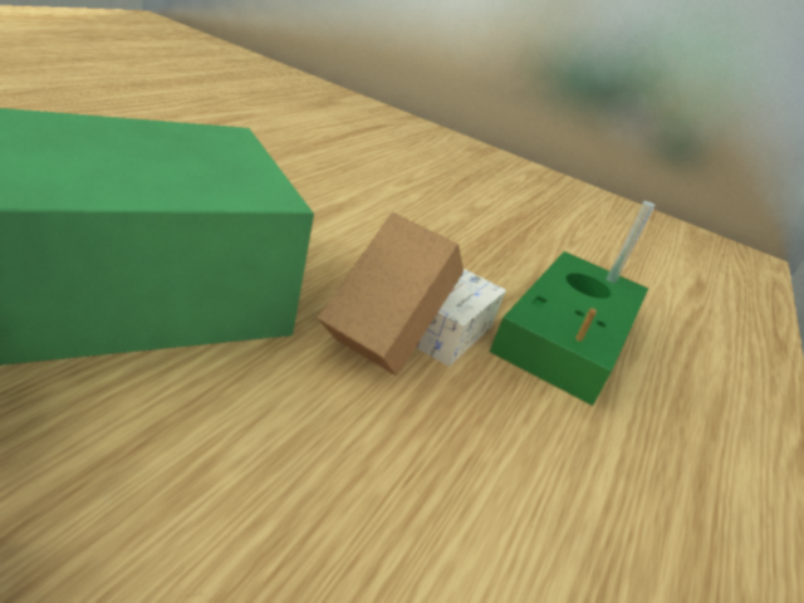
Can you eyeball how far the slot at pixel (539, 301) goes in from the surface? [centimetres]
0.3
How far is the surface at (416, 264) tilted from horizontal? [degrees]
43
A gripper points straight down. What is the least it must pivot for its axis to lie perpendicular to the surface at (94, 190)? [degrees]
0
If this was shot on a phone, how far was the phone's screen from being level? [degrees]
59
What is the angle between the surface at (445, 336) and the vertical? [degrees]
0
